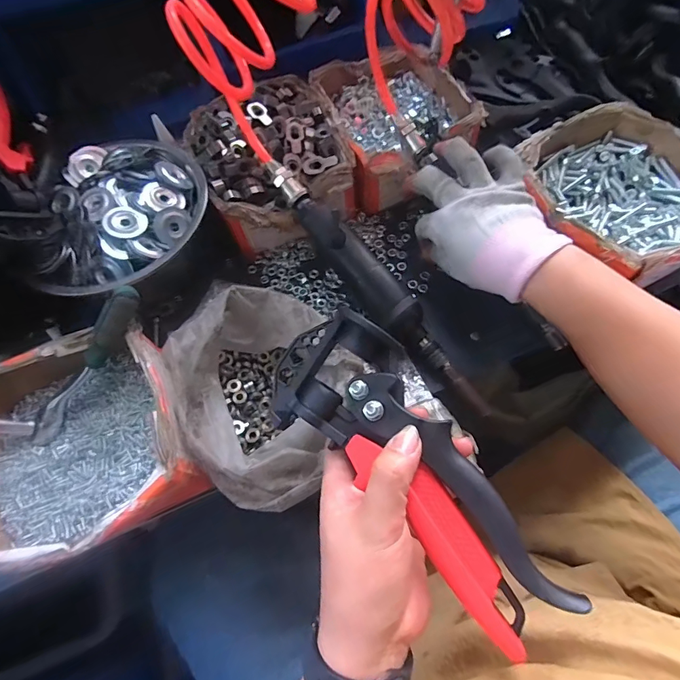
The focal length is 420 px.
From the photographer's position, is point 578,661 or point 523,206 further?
point 523,206

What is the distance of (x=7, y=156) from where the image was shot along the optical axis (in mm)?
352

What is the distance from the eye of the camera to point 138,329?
0.325 meters

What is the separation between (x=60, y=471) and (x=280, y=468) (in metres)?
0.176

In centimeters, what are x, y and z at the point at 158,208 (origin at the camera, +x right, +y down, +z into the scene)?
(-16.3, -11.9, 37.6)

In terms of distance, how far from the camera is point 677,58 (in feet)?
1.583

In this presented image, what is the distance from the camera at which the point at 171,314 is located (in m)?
0.420

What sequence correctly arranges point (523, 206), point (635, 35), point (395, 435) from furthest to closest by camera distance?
point (635, 35) > point (523, 206) > point (395, 435)

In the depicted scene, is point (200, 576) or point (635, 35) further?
point (635, 35)

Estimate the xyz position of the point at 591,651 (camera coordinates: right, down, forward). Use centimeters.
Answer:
(13.5, 16.7, 22.3)

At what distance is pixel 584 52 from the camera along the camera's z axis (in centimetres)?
50.0

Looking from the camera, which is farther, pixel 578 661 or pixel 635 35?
pixel 635 35

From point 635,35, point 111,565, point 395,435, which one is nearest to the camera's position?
point 395,435

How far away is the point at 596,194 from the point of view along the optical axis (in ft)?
1.319

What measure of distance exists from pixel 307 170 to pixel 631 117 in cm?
31.4

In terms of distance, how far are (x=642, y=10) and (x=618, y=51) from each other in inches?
2.19

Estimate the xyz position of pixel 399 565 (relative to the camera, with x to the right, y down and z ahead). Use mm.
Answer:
(31, 115, 213)

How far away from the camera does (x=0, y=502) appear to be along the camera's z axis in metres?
0.308

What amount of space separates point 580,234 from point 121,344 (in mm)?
382

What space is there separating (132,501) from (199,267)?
0.795 feet

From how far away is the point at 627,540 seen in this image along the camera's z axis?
0.432 m

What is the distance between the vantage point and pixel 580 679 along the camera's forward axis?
0.213 metres

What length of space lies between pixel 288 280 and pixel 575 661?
35.9cm
